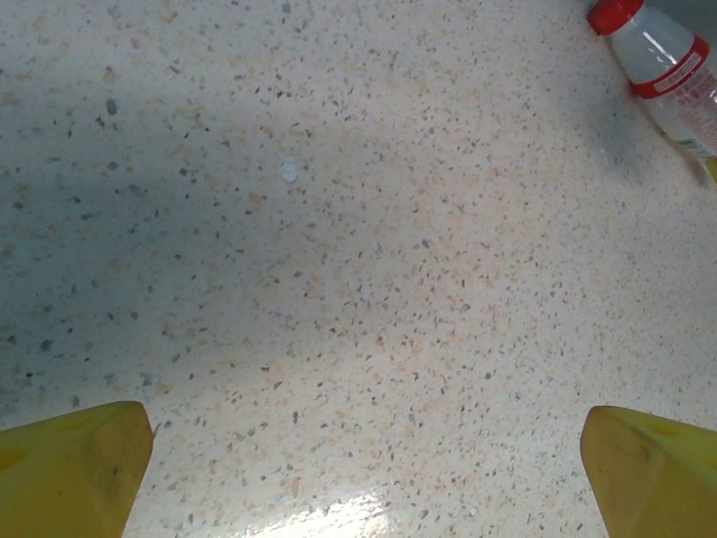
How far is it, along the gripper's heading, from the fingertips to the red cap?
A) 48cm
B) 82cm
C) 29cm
C)
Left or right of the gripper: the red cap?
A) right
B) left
A)
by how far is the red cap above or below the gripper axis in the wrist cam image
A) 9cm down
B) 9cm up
B)
